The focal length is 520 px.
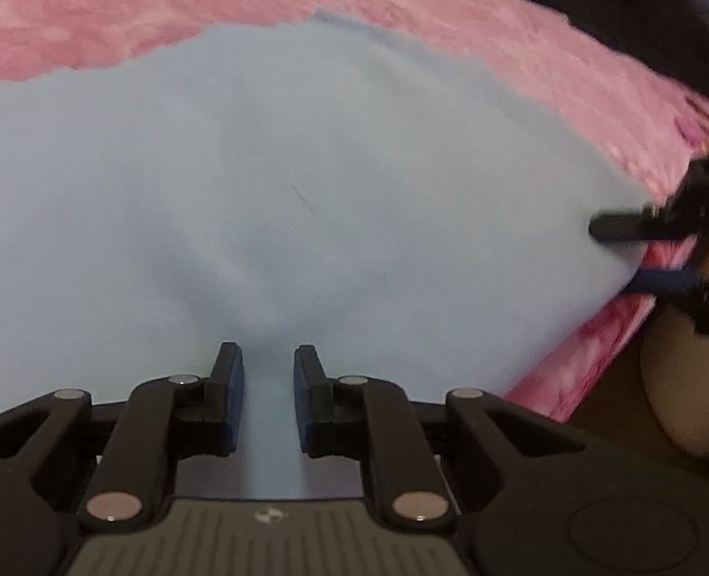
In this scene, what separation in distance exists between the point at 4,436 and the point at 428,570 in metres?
0.070

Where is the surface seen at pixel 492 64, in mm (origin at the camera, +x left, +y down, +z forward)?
(-135, -202, 446)

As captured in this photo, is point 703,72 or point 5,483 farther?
point 703,72

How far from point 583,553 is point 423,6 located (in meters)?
0.569

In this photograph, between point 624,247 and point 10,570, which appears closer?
point 10,570

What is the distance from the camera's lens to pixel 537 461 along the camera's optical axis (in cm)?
7.2

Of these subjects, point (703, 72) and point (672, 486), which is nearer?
point (672, 486)

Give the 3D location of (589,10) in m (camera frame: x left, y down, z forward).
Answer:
(-0.372, -0.395, 0.652)

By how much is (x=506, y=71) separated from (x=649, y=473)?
450 mm

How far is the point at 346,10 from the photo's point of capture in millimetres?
447

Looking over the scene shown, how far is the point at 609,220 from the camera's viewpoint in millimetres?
258

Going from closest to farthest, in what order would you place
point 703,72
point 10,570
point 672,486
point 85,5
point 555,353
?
point 10,570, point 672,486, point 555,353, point 85,5, point 703,72

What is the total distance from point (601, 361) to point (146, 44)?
0.366 meters

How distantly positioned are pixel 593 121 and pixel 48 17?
1.580ft

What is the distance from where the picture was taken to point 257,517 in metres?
0.063

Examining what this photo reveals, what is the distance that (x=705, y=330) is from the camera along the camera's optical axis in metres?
0.260

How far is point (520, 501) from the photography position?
64 mm

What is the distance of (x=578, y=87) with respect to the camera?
0.470 meters

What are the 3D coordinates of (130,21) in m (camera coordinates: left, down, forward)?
(0.174, -0.212, 0.351)

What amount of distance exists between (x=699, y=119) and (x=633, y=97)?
0.482 feet

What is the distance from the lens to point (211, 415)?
95mm

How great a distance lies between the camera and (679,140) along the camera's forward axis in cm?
47.7

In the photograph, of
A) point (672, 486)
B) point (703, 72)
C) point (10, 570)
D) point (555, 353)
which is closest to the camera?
point (10, 570)
